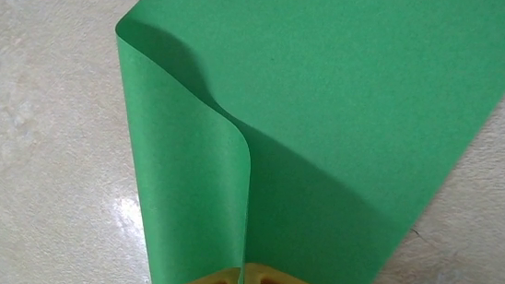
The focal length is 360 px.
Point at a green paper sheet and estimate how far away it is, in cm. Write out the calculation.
Location: (311, 85)
Edge pixels: (128, 117), (487, 117)
Apparent size = 487 - 128 = 359 px
Real size: about 9.3 cm
Distance from the camera = focal length * real size / apparent size = 360 * 9.3 / 359 = 9.3 cm
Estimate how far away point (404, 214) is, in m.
0.085
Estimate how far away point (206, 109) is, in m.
0.102
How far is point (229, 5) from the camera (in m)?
0.102
